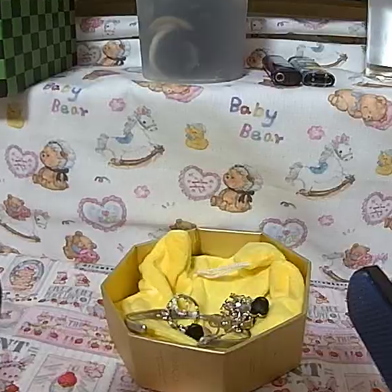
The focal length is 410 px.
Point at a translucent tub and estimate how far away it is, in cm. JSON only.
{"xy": [188, 7], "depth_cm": 26.3}
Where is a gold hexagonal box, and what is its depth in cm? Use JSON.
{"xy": [211, 367], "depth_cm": 17.5}
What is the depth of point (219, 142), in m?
0.267
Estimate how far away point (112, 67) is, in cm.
34.2
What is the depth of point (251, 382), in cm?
18.5
